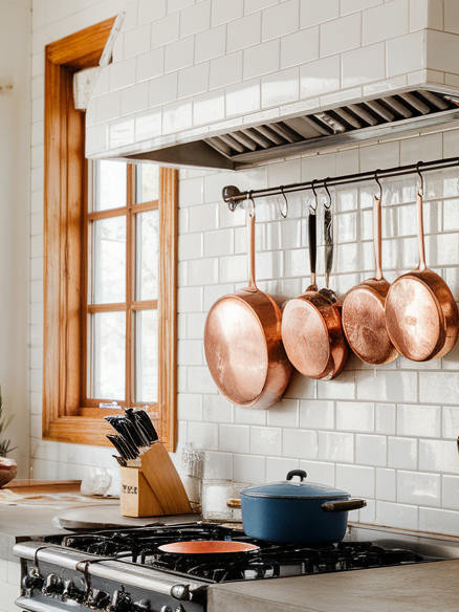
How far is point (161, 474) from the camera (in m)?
3.623
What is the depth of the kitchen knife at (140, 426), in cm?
369.1
